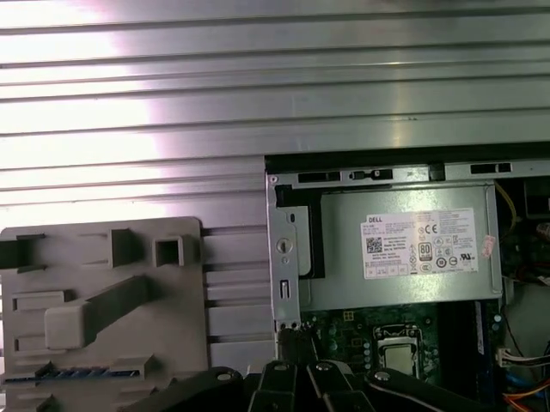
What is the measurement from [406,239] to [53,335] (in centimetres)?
24.7

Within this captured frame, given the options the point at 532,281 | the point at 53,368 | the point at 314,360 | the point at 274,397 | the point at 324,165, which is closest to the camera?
the point at 274,397

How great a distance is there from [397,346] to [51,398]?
37.5 centimetres

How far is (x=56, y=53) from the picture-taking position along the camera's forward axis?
38.2 centimetres

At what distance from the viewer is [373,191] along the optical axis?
0.737 feet

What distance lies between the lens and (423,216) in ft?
0.740

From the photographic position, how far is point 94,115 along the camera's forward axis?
1.249 ft

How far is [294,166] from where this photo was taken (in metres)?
0.213

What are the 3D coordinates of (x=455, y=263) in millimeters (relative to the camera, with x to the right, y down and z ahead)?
(121, 35, 225)

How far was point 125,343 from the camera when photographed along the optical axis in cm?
36.7

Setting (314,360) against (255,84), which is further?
(255,84)

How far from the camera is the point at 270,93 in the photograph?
1.262 ft

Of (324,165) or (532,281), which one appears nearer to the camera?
(324,165)

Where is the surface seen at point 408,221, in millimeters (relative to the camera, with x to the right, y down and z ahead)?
(89, 7, 225)

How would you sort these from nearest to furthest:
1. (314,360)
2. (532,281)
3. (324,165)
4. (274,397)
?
(274,397)
(314,360)
(324,165)
(532,281)

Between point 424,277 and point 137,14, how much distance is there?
0.404m

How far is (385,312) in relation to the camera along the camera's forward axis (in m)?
0.364

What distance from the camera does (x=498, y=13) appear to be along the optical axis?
39.1cm

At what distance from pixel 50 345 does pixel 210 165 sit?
0.733 ft

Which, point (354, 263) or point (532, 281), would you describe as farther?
point (532, 281)

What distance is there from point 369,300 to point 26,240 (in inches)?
14.38

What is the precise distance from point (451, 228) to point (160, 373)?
0.325 m

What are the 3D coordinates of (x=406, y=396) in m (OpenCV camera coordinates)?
(0.041, 0.057, 0.103)
